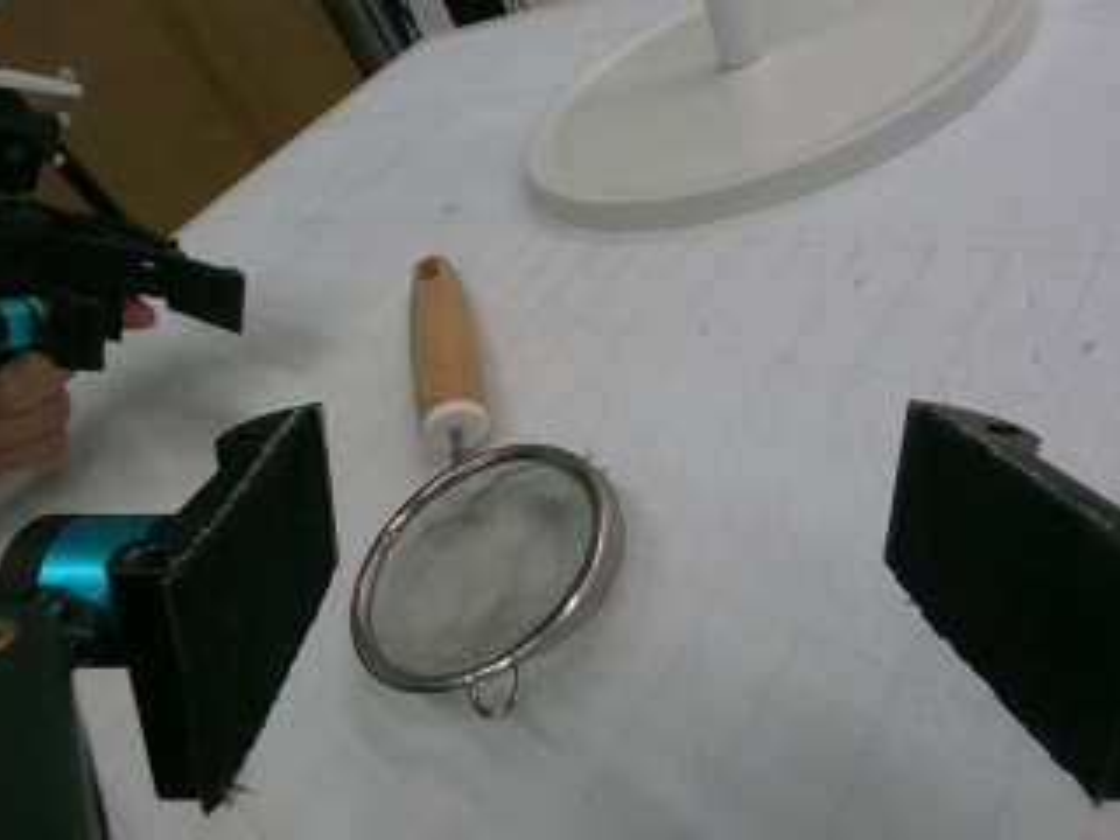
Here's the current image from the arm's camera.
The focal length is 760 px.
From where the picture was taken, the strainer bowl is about 19.6 cm away.
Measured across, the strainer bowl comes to 6.9 cm.
